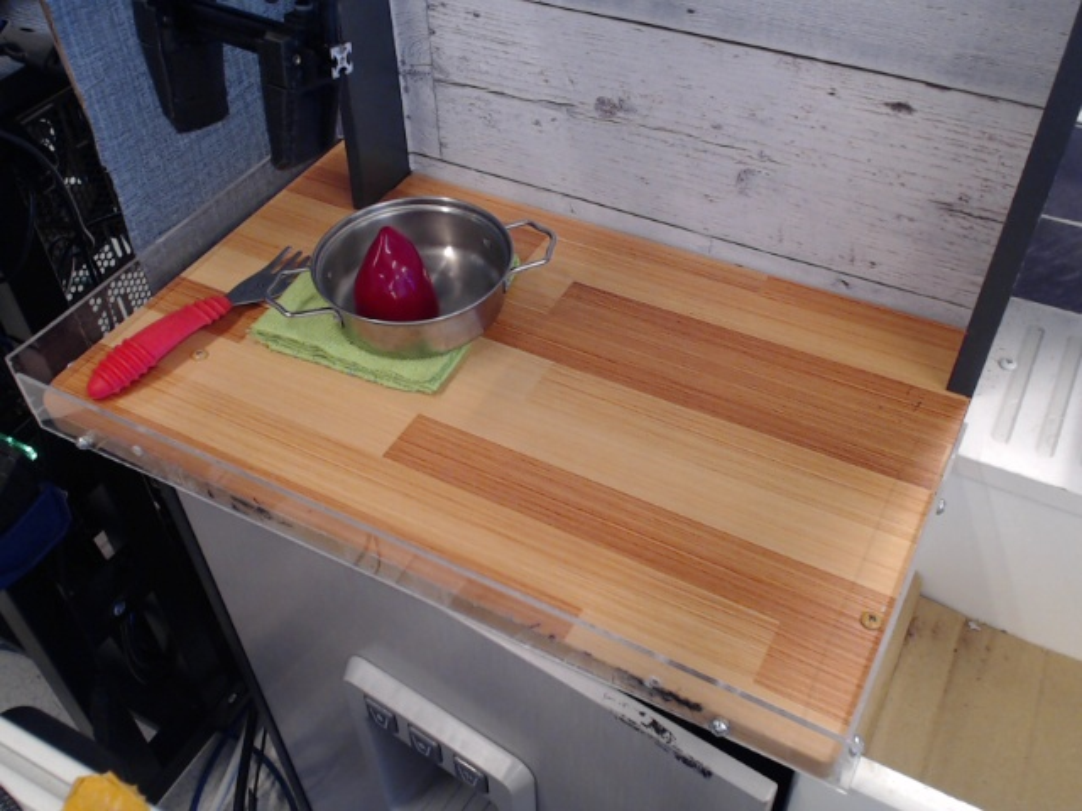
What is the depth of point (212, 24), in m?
0.376
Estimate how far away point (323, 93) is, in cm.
38.0
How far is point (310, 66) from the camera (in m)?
0.357
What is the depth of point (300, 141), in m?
0.382
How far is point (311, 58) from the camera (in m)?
0.355
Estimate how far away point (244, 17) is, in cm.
37.3
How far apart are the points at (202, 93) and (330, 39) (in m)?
0.084
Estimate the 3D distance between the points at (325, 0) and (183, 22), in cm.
7.7
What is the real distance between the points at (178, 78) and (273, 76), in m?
0.062
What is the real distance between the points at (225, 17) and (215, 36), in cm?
1.0
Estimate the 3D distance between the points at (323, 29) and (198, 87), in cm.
8.3
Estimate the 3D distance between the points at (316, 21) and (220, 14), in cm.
5.0
